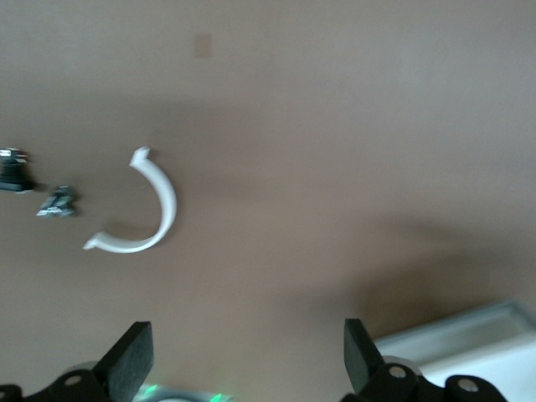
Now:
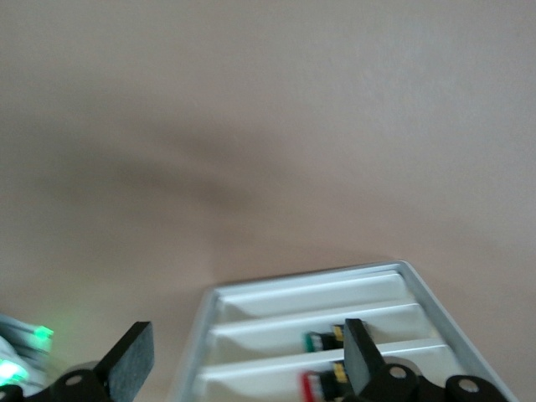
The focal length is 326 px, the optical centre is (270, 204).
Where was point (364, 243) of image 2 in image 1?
[479, 295]
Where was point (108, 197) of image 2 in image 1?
[270, 296]
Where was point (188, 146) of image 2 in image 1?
[332, 250]
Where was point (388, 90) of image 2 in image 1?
[487, 183]
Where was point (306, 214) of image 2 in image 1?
[430, 282]
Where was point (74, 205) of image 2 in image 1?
[243, 306]
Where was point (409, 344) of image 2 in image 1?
out of view
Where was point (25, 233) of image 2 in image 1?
[206, 331]
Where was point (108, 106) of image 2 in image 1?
[268, 233]
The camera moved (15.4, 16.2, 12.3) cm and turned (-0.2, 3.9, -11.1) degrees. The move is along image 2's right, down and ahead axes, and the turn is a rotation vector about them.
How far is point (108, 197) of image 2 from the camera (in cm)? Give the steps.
Same point in image 1: (270, 296)
Lens distortion: small
With the camera's turn undone = (270, 296) rotated by (0.2, -3.9, 11.1) degrees = (230, 291)
Parallax in x = 230 - 108 = 122 px
Pixels from centre = 230 - 270 = -40 px
Depth = (focal length · move right - pixels from centre · move ahead) / parallax = (326 · 15.4 - (-40) · 12.3) / 122 = (5020.4 - (-492)) / 122 = 5512.4 / 122 = 45.2 cm
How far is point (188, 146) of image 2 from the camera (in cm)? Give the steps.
Same point in image 1: (332, 250)
Lens distortion: small
With the camera's turn undone = (332, 250) rotated by (0.2, -3.9, 11.1) degrees = (300, 257)
Parallax in x = 300 - 188 = 112 px
Pixels from centre = 300 - 270 = 30 px
Depth = (focal length · move right - pixels from centre · move ahead) / parallax = (326 · 15.4 - 30 · 12.3) / 112 = (5020.4 - 369) / 112 = 4651.4 / 112 = 41.5 cm
